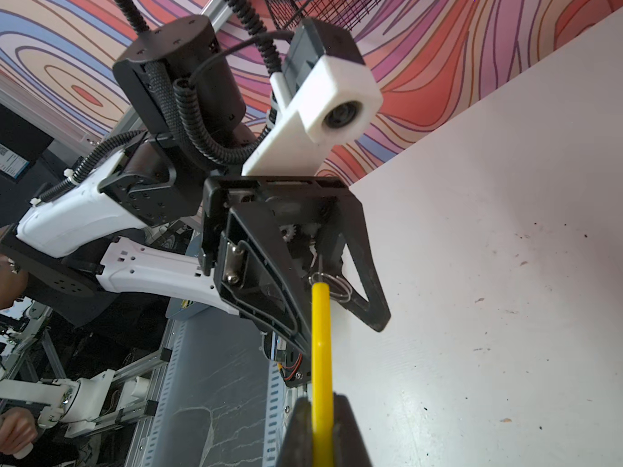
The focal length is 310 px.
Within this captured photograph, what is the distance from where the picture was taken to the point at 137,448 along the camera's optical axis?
0.683 meters

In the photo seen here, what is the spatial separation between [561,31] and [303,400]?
0.701 m

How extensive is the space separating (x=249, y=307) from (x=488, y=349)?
29.8cm

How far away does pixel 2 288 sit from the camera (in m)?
0.862

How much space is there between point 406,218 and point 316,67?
0.410m

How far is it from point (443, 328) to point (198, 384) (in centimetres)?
53.1

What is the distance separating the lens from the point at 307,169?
19.8 centimetres

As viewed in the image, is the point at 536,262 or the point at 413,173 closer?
the point at 536,262

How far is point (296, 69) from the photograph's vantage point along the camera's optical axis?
0.152 metres

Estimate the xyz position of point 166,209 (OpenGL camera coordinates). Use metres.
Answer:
(-0.124, 0.019, -0.263)

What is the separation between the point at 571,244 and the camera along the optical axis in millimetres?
339

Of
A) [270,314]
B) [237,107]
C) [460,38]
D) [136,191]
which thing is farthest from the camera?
[460,38]

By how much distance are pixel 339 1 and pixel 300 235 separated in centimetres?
43.1

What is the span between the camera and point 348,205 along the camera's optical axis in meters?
0.199

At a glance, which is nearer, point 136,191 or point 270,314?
point 270,314

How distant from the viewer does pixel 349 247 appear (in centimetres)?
18.9

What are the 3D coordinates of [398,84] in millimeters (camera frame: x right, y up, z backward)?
(164, 261, -575)

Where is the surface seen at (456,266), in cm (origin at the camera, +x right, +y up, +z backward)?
(19.9, -4.3, -41.5)

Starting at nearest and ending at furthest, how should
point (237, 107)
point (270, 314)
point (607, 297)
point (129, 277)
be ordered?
point (270, 314)
point (237, 107)
point (607, 297)
point (129, 277)

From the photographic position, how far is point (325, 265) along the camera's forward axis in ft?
0.701

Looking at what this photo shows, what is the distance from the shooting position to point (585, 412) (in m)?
0.266

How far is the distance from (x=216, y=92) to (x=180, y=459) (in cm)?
64.3

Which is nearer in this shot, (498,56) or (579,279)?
(579,279)
